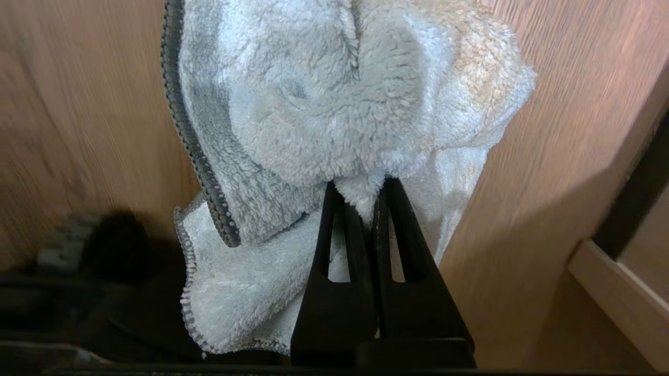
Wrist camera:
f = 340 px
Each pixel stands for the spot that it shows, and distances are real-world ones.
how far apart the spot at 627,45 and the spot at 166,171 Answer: approx. 62.1 cm
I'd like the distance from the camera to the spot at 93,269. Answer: approx. 41.0 cm
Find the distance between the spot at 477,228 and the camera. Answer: approx. 51.6 cm
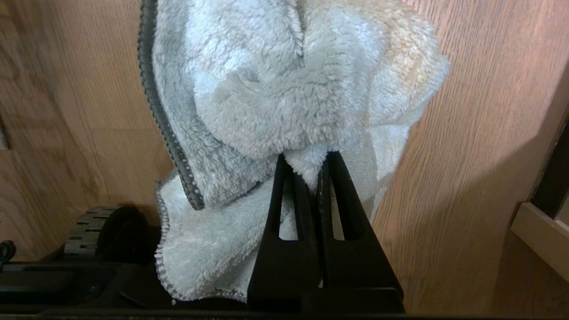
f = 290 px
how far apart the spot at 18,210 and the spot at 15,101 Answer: approx. 22.8 cm
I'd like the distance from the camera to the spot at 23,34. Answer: approx. 42.0 cm
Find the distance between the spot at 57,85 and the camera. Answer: approx. 44.7 cm
